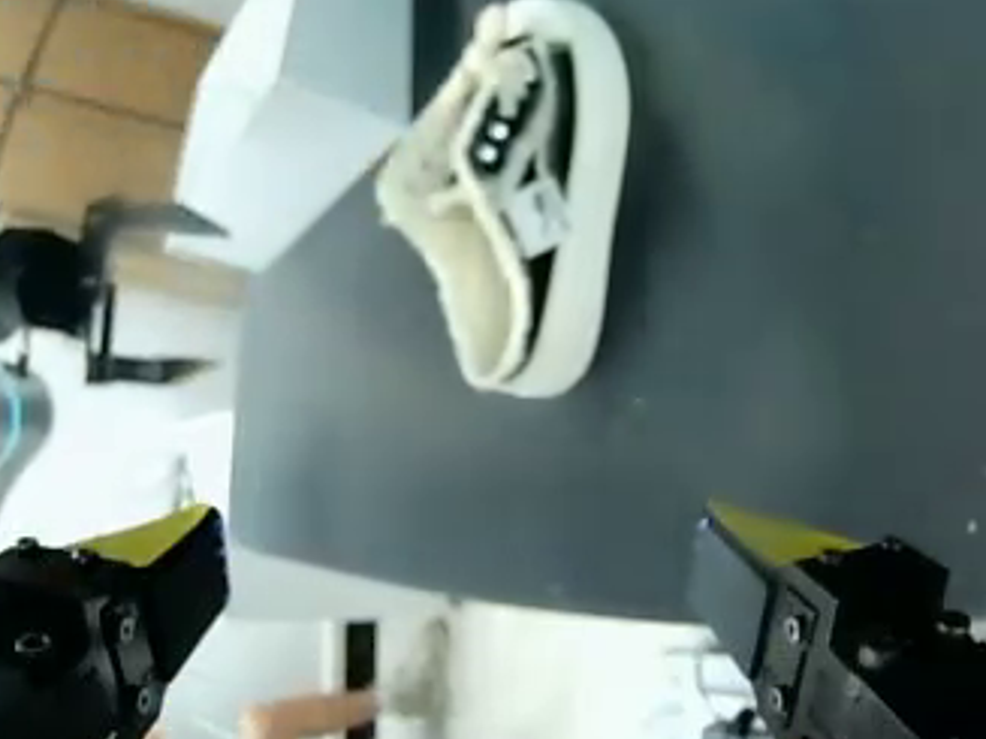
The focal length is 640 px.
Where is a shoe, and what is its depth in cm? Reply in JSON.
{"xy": [523, 197], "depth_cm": 33.0}
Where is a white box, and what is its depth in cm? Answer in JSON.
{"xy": [297, 76], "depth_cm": 51.7}
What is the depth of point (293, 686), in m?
1.53
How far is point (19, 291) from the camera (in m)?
0.33
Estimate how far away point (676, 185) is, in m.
0.33
